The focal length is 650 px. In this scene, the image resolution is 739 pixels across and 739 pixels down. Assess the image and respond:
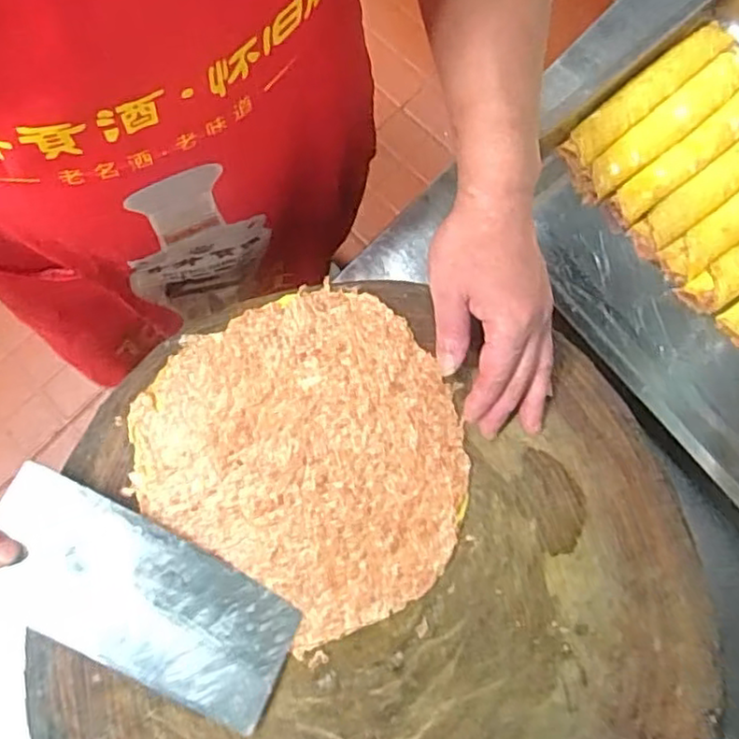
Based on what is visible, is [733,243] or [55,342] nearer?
[733,243]

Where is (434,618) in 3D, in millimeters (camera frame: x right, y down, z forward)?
(41, 157, 481)

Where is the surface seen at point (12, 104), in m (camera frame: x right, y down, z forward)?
(-0.150, -0.111, 0.250)

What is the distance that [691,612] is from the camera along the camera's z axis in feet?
1.64

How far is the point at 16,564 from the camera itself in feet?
1.40

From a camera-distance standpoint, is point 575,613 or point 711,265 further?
point 711,265

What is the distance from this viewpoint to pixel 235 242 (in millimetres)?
483

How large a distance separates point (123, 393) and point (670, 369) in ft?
1.55

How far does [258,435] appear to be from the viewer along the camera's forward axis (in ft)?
1.55

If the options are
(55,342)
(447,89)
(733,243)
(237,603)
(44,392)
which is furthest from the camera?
(44,392)

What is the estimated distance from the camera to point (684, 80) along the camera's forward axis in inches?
23.99

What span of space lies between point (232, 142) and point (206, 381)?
18.3 cm

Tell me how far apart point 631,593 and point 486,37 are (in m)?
0.38

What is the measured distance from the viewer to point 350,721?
0.47 metres

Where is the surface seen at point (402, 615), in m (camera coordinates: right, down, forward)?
(0.019, 0.154, 0.478)

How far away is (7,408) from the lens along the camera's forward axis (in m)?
1.32

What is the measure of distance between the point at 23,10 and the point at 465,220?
0.921 feet

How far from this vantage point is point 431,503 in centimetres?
48.2

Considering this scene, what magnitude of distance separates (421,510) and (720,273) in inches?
14.09

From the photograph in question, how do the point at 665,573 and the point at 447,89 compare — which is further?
the point at 665,573

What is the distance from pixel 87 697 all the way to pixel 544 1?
53.2 cm

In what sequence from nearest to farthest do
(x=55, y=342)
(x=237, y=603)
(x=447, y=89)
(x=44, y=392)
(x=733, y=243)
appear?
(x=447, y=89), (x=237, y=603), (x=733, y=243), (x=55, y=342), (x=44, y=392)

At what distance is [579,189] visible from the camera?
2.017ft
